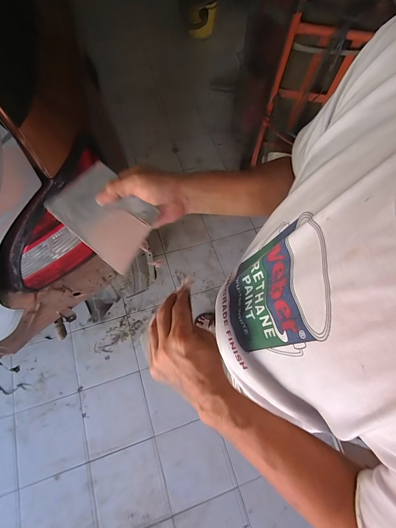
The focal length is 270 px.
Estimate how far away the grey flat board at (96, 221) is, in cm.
36.3
